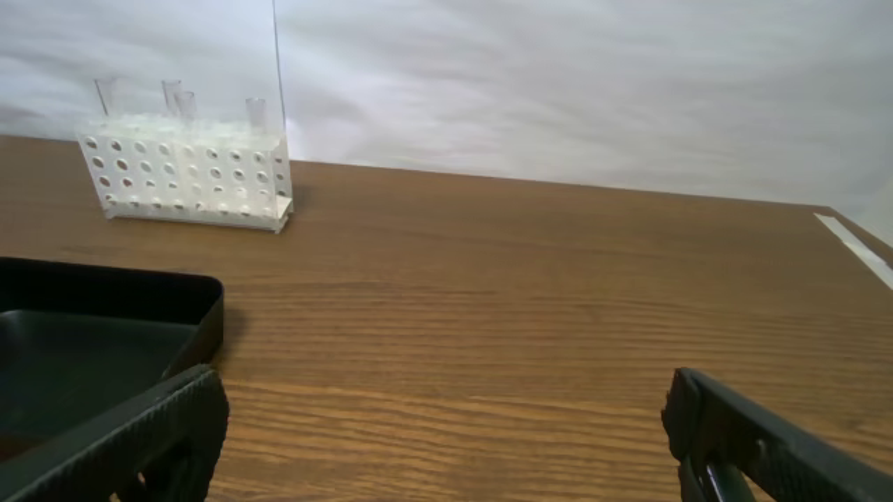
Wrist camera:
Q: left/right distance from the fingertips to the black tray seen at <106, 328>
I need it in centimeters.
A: 25.7 cm left, more or less.
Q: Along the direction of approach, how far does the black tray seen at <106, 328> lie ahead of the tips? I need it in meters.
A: 0.159 m along the approach axis.
